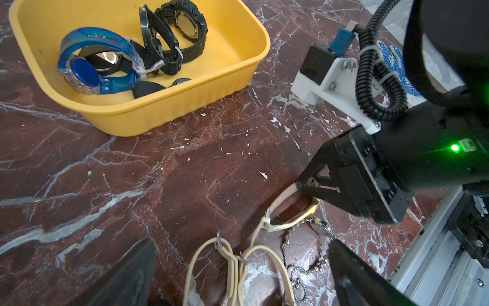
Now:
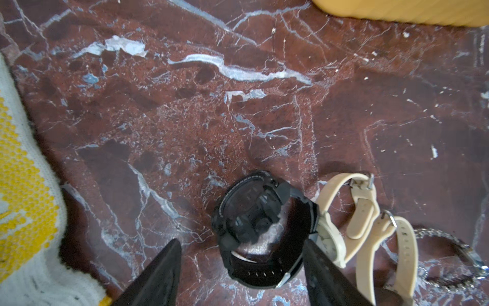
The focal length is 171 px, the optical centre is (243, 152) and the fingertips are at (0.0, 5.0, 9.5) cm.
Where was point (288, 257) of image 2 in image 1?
out of view
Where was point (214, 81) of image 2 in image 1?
[38, 256]
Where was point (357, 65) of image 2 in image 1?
[178, 155]
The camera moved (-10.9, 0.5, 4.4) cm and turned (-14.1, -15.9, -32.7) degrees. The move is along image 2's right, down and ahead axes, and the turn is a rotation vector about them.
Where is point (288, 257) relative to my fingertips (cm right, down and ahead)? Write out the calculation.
Same point in image 1: out of view, so can't triangulate
Depth ≈ 13.2 cm
Right of the camera ≈ 3.5 cm
Down from the camera ≈ 7.6 cm
From the fingertips = (right, down, depth) − fingertips = (3.5, 7.6, 13.2) − (0.0, 5.0, 9.5) = (3.5, 2.6, 3.7) cm
Would the fingertips close on that exact spot? no
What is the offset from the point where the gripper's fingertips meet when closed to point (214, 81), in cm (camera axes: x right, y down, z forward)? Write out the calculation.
Same point in image 1: (38, 256)
Lens distortion: small
With the camera's turn undone = (38, 256) rotated by (14.1, 15.9, 32.7) degrees = (123, 110)
Disparity in x = 123 − 214 = -91 px
Pixels from centre = 123 − 243 = -120 px
Depth = (focal length × move right − pixels from centre × move ahead) ÷ disparity = (171 × (-10.9) − (-120) × 4.4) ÷ (-91) = (-1863.9 − (-528)) ÷ (-91) = -1335.9 ÷ (-91) = 14.7 cm
Right of the camera ≈ -2.4 cm
Down from the camera ≈ -5.6 cm
From the fingertips = (right, down, depth) − fingertips = (-2.4, -5.6, 14.7) − (0.0, 5.0, 9.5) = (-2.4, -10.6, 5.2) cm
Would the fingertips close on that exact spot? no
